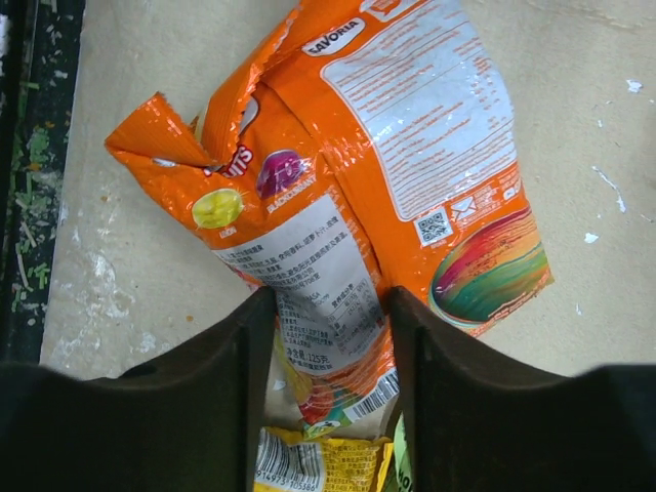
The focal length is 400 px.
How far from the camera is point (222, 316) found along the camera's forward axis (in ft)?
0.558

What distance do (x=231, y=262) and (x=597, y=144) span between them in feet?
0.571

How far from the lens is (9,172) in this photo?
0.474 feet

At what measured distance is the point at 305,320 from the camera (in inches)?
5.28

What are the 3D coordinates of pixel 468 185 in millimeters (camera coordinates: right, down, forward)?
(45, -22, 135)

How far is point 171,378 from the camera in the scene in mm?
69

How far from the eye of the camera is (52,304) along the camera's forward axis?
0.514ft

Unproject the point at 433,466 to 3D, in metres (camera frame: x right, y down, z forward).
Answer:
(0.021, 0.046, 0.085)

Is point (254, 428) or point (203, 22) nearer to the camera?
point (254, 428)

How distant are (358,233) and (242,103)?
0.051 metres

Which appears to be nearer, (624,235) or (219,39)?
(219,39)

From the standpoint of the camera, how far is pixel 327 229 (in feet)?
0.396

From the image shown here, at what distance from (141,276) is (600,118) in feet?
0.699

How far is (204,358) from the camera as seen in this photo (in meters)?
0.083

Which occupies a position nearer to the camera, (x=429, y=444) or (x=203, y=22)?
(x=429, y=444)

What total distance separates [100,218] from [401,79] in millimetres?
122

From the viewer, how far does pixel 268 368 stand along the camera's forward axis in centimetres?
12.9
